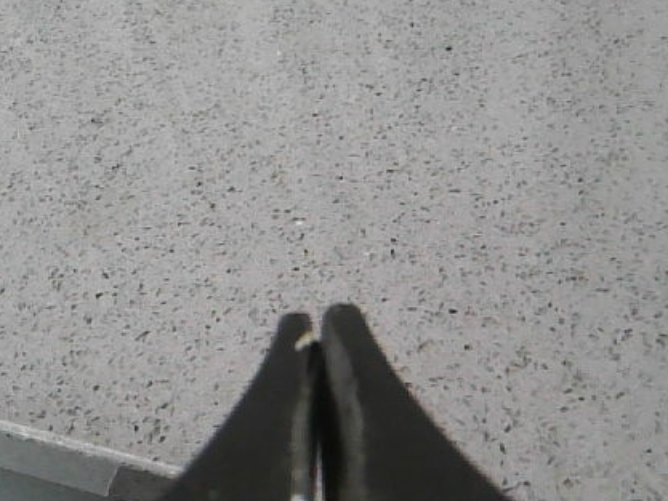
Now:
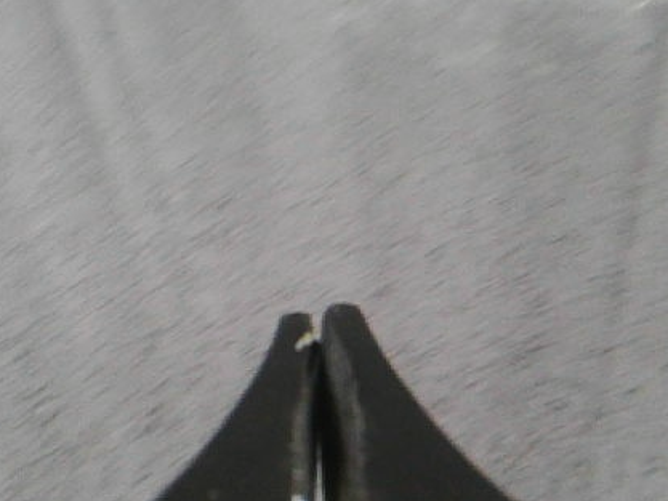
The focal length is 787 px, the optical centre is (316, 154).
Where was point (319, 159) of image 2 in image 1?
[545, 9]
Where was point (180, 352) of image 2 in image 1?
[402, 203]
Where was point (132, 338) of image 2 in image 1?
[357, 183]
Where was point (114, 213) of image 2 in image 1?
[335, 55]
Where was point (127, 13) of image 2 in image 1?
out of view
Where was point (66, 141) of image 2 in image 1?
out of view
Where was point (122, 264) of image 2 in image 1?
[345, 109]
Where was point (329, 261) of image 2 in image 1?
[552, 125]
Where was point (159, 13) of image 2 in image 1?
out of view
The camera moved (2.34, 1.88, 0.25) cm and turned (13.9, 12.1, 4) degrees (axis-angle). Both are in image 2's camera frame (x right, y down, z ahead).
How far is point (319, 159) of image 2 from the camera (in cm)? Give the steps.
Match in image 1: (545, 9)
Lens distortion: small
Corrected for the turn = (545, 9) rotated by (-13.9, -12.1, -4) degrees = (366, 195)
Parallax in x = 366 - 319 = 47 px
Pixels from centre = 366 - 316 = 50 px
Depth = (focal length × move right - pixels from centre × move ahead) / parallax = (787 × 2.34 - 50 × 0.25) / 47 = (1841.58 - 12.5) / 47 = 1829.08 / 47 = 38.9 cm
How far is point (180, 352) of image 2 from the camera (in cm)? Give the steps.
Match in image 1: (402, 203)
Lens distortion: small
Corrected for the turn = (402, 203) rotated by (-13.9, -12.1, -4) degrees = (245, 401)
Parallax in x = 245 - 180 = 65 px
Pixels from centre = 245 - 316 = -71 px
Depth = (focal length × move right - pixels from centre × move ahead) / parallax = (787 × 2.34 - (-71) × 0.25) / 65 = (1841.58 - (-17.75)) / 65 = 1859.33 / 65 = 28.6 cm
